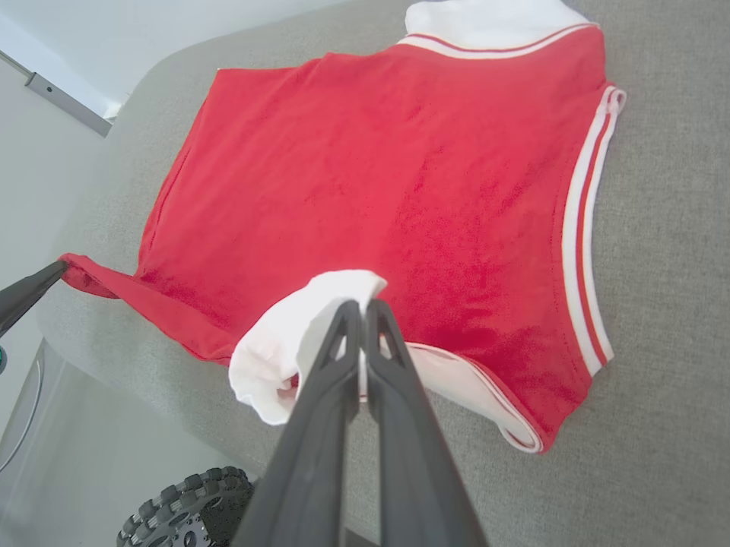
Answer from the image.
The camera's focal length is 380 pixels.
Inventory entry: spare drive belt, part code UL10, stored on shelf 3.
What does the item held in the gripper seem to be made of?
It seems to be made of soft fabric.
From where this photo was taken, how far away is the surface at 597,486? Measure in inches. Round it. Tell me briefly.
Roughly 7 inches.
Does the garment near 376,183 or the surface at 509,394 sit farther from the camera? Tell me briefly.
The garment near 376,183 is further.
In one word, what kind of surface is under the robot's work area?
Table
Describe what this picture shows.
A robot gripper is holding part of a red sleeveless top with white trim that lies on a grey surface, while another gripper at the left holds a corner of it.
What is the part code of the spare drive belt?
The part code is UL10.
Estimate the camera's range to the surface at 149,100. Measure in inches. Round it. Tell me briefly.
I'd say 22 inches.
